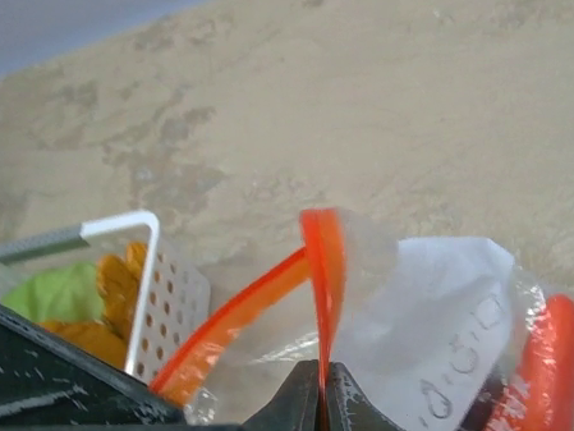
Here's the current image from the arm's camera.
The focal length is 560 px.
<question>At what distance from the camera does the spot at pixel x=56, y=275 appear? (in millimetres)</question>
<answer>That's 366 millimetres.</answer>
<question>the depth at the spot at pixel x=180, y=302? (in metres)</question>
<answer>It's about 0.364 metres away.</answer>
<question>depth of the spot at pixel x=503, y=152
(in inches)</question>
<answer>Roughly 14.9 inches.</answer>
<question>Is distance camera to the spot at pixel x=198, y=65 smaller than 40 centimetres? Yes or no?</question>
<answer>no</answer>
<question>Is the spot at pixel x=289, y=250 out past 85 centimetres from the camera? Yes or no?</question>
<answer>no</answer>
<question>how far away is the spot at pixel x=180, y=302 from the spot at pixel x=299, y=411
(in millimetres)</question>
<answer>They're about 274 millimetres apart.</answer>
